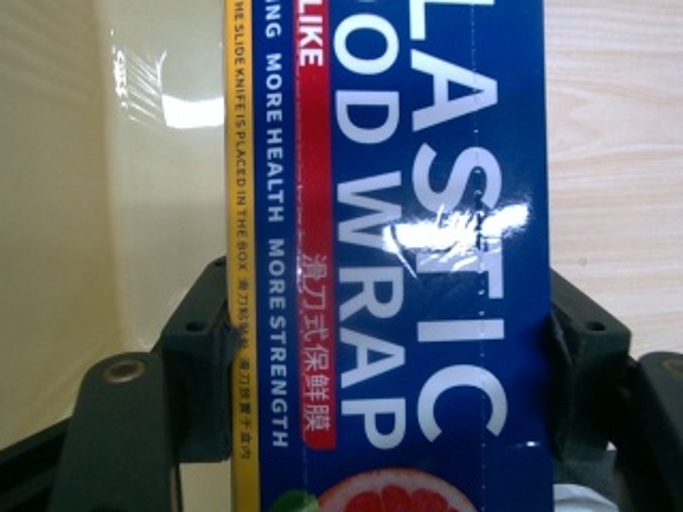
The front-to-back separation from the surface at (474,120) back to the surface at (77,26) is 145 millimeters.
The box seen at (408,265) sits 79 millimeters from the camera.
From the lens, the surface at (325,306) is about 78 millimeters away.
